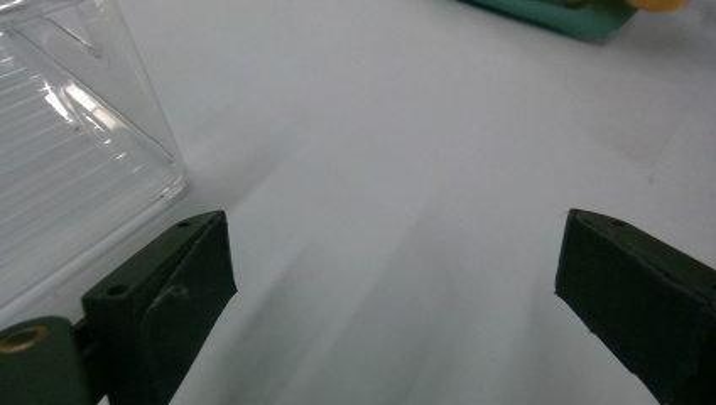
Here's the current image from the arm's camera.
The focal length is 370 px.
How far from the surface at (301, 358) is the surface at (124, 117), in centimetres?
13 centimetres.
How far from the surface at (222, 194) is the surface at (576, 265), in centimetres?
12 centimetres.
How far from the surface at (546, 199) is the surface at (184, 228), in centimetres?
15 centimetres.
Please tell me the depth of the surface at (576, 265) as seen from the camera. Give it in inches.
3 inches.
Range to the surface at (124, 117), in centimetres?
16 centimetres.
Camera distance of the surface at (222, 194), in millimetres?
142 millimetres.
